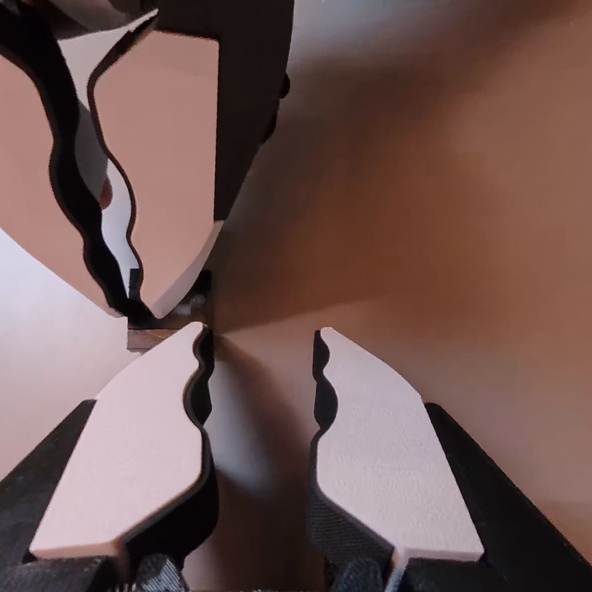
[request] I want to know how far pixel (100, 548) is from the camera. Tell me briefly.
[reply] Roughly 0.053 m.
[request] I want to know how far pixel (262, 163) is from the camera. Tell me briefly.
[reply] Roughly 0.179 m.
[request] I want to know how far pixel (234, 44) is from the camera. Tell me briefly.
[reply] Roughly 0.085 m.
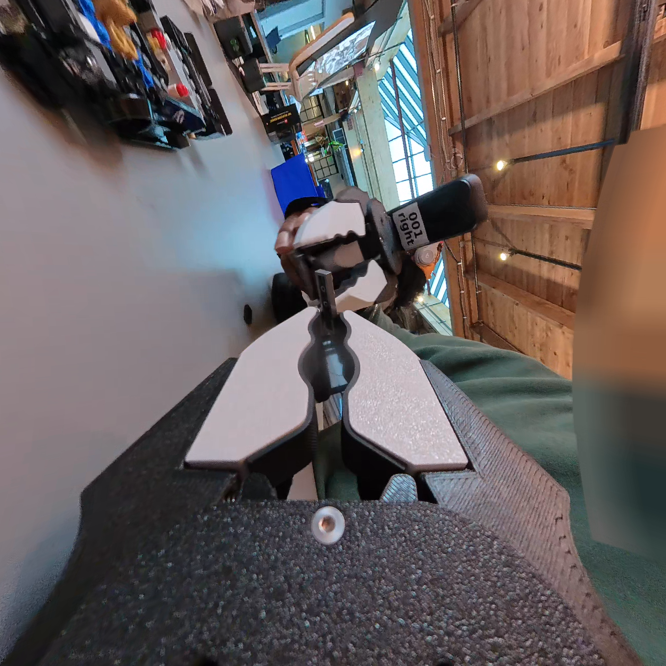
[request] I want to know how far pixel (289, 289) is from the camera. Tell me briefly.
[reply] Roughly 0.329 m.
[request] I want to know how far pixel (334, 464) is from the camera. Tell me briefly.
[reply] Roughly 0.290 m.
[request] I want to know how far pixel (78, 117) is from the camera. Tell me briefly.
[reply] Roughly 0.115 m.
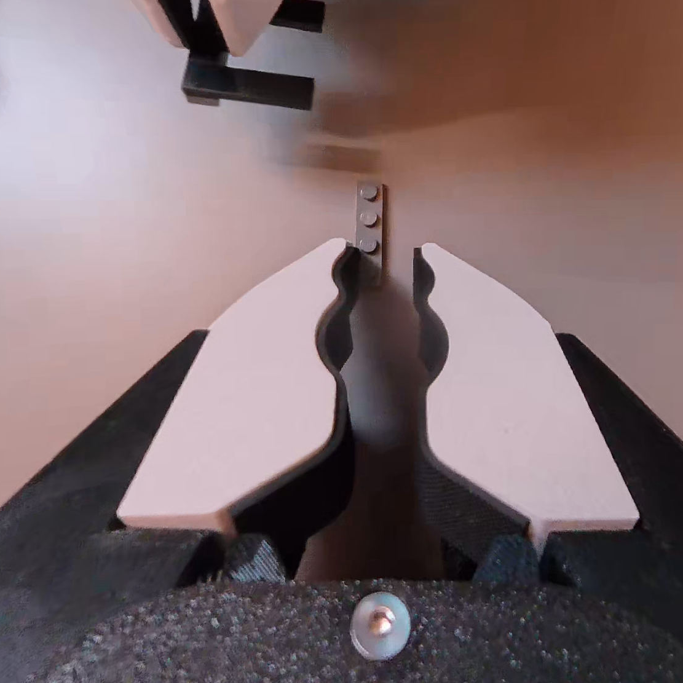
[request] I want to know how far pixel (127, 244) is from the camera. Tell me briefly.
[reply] Roughly 0.154 m.
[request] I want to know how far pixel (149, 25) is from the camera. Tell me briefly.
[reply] Roughly 0.156 m.
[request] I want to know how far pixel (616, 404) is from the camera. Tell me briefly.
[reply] Roughly 0.078 m.
